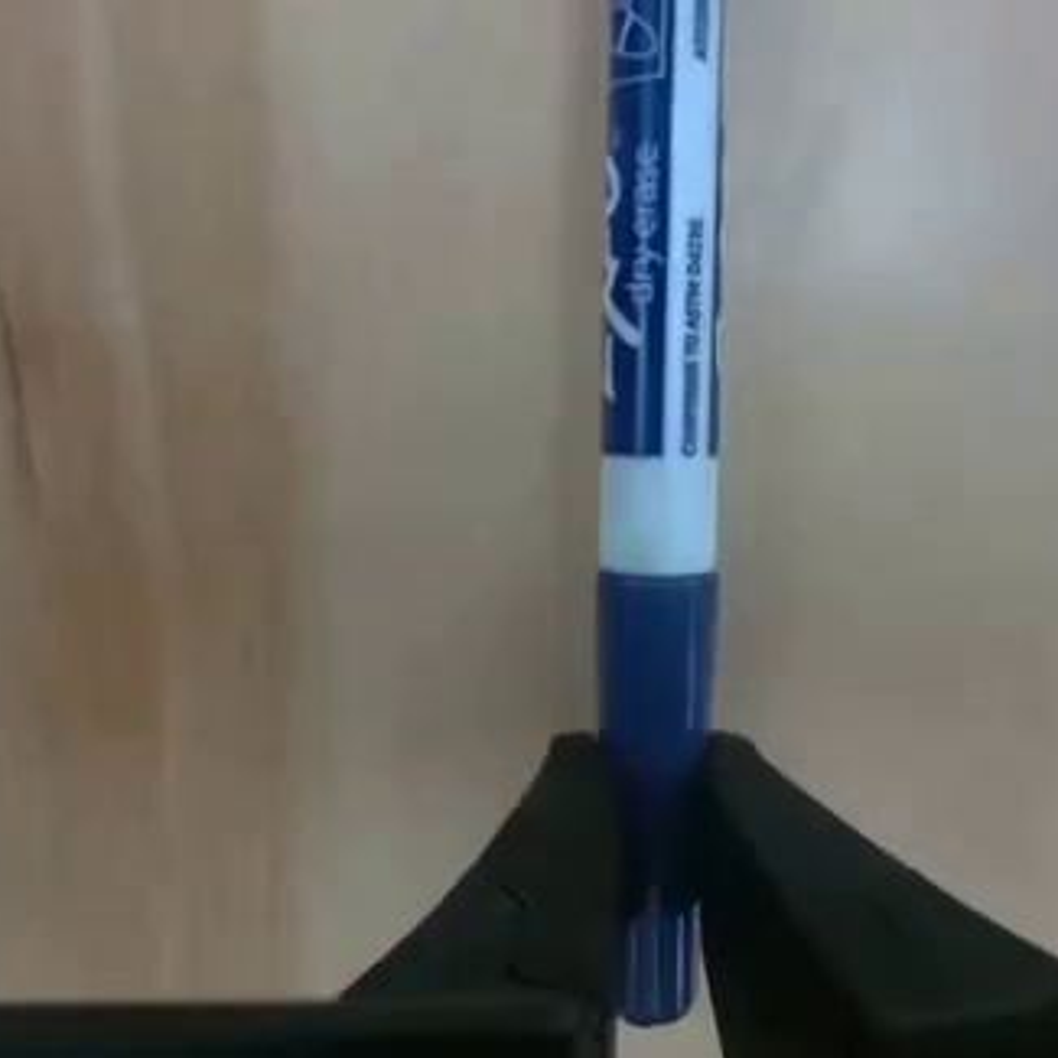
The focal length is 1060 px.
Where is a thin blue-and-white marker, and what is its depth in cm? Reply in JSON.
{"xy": [662, 359], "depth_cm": 9.2}
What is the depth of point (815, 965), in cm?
6.4
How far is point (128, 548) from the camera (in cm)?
10.8
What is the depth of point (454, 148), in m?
0.10
